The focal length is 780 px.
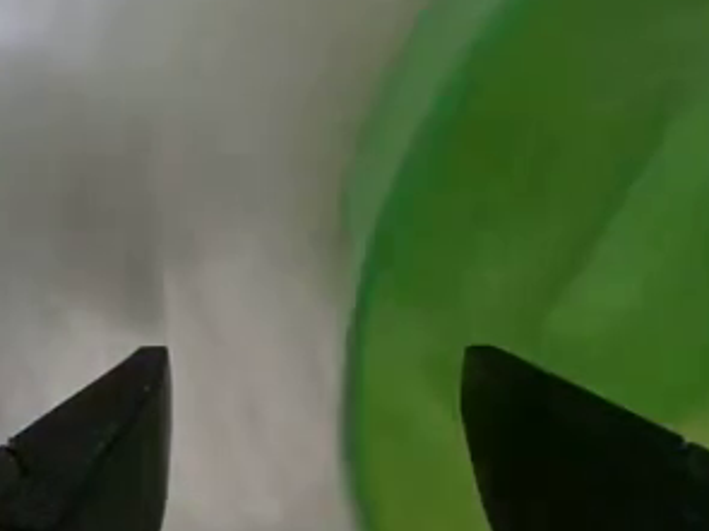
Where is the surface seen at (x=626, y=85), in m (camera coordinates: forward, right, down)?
(0.142, 0.046, -0.031)

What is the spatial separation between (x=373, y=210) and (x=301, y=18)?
0.035 meters

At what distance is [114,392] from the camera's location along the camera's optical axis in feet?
0.280

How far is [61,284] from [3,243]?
12mm

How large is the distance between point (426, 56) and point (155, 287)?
61mm

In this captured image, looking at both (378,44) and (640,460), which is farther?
(378,44)

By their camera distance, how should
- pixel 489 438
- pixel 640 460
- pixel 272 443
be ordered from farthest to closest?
pixel 272 443 → pixel 489 438 → pixel 640 460

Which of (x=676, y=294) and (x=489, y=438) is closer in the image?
(x=489, y=438)

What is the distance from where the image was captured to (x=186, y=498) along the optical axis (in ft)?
0.500

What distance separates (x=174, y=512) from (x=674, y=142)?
0.117m

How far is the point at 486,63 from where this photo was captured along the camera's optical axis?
13.4cm

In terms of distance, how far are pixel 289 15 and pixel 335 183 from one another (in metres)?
0.029

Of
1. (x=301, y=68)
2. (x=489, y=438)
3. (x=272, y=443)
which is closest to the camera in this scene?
(x=489, y=438)

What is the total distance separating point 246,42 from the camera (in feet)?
0.402

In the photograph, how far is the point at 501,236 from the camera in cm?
14.7

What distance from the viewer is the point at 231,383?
0.479 ft

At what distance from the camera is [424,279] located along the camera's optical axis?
146 millimetres

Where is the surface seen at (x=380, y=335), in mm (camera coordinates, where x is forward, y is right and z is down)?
(149, 4, 13)

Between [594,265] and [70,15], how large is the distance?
0.340 ft

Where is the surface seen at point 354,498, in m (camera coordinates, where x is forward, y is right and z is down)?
(0.165, -0.001, 0.049)

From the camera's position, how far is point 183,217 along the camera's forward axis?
0.428 ft

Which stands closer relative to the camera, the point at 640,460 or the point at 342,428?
the point at 640,460

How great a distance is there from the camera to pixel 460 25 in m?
0.130
